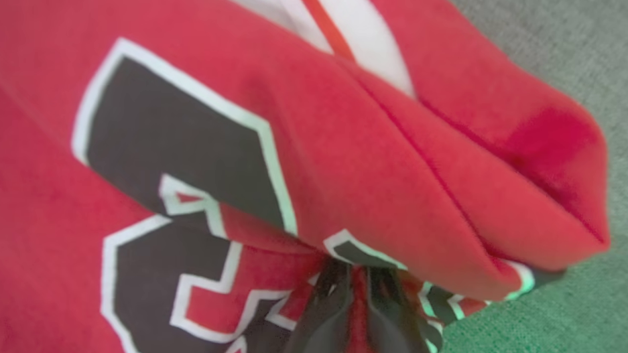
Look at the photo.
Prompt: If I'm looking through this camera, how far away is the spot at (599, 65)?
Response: Around 7.9 cm.

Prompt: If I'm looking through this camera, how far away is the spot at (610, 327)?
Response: Around 7.6 cm.

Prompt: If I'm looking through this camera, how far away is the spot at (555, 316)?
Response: Around 7.9 cm.

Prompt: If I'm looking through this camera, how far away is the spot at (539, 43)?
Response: Around 8.2 cm.

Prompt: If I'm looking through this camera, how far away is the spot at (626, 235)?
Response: Around 7.5 cm.

